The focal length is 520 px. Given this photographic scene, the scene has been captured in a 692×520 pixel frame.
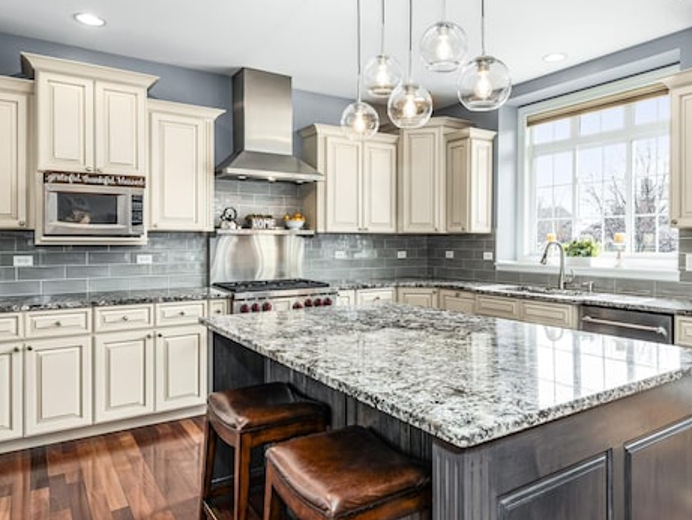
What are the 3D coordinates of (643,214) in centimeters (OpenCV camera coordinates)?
(238, -37, 404)

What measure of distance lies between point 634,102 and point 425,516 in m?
3.85

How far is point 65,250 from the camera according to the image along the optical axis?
3.98 m

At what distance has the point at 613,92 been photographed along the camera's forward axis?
4180 mm

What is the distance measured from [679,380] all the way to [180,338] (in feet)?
10.4

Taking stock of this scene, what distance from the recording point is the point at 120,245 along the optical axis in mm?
4179

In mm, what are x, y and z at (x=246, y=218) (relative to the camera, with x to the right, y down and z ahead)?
(-870, -368, 4675)

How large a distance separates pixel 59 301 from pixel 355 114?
2.36 meters

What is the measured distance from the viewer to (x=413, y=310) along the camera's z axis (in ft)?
9.30

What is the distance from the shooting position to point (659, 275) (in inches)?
145

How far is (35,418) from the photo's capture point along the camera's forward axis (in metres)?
3.40

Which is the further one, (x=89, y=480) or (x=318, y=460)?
(x=89, y=480)

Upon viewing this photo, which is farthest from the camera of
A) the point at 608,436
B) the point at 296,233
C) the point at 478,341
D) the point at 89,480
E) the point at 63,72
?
the point at 296,233

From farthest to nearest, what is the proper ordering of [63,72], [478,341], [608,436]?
[63,72], [478,341], [608,436]

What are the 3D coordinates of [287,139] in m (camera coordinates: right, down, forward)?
(-0.51, -1.06, 4.60)

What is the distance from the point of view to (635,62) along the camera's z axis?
12.3 feet

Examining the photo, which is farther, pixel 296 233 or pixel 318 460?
pixel 296 233

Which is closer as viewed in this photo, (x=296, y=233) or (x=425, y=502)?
(x=425, y=502)

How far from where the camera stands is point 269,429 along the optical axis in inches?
78.6

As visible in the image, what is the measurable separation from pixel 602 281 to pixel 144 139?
366 centimetres

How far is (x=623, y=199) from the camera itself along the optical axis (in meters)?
4.20

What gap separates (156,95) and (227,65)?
2.04 ft

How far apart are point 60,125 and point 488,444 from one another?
11.6ft
